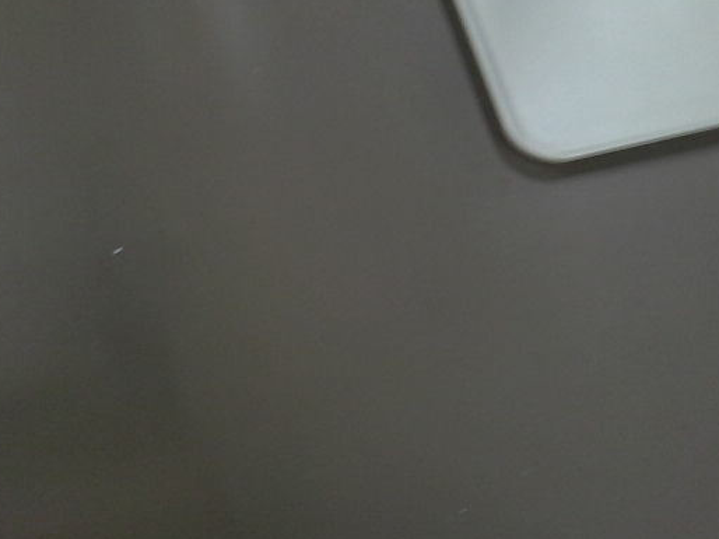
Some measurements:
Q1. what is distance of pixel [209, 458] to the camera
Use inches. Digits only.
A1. 14.5

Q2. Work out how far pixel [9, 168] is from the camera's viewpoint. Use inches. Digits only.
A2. 16.5

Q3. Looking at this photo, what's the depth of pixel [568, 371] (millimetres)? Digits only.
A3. 384

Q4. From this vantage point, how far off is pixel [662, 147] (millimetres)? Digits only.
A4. 429

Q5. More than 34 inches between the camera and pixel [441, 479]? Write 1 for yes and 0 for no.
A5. 0

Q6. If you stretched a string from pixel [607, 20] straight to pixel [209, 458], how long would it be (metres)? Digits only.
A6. 0.392

